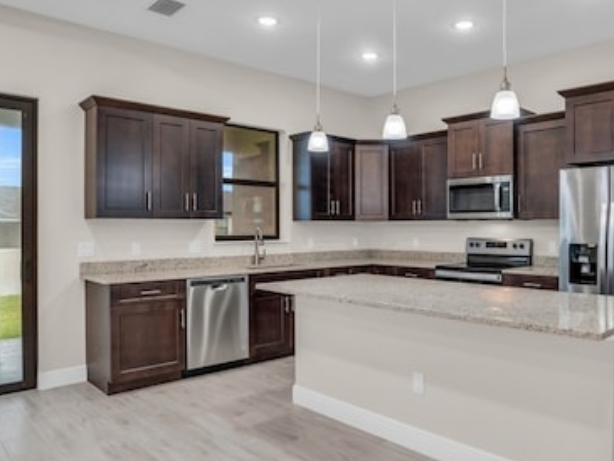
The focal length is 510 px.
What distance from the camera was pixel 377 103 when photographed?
6.92m

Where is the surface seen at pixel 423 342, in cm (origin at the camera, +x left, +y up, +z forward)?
(-70, -67, 298)

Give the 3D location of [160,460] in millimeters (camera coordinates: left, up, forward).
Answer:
(831, -1333, 3067)

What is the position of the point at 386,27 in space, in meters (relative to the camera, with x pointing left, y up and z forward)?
(-0.71, 1.77, 4.42)

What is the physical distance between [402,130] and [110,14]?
2.75 m

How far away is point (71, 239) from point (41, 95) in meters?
1.23

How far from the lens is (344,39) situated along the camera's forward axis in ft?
15.6

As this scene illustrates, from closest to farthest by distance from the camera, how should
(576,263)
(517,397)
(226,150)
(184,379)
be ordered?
(517,397)
(576,263)
(184,379)
(226,150)

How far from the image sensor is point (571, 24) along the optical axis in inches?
164

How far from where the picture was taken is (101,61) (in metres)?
4.82

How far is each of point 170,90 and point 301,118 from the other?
5.30ft

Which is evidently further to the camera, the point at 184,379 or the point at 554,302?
the point at 184,379

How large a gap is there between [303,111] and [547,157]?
2.90 m

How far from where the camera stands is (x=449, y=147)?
5.47 metres

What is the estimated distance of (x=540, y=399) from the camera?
2.42 meters

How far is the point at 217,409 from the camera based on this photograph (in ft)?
12.7

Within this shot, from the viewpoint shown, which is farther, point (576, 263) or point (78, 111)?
point (78, 111)

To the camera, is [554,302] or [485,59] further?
[485,59]

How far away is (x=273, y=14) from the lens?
4.24 metres

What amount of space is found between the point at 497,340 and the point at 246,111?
4031 mm

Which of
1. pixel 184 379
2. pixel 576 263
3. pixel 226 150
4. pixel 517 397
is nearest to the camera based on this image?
pixel 517 397

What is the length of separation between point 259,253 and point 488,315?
12.6 ft

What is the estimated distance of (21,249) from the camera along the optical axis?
4480 millimetres
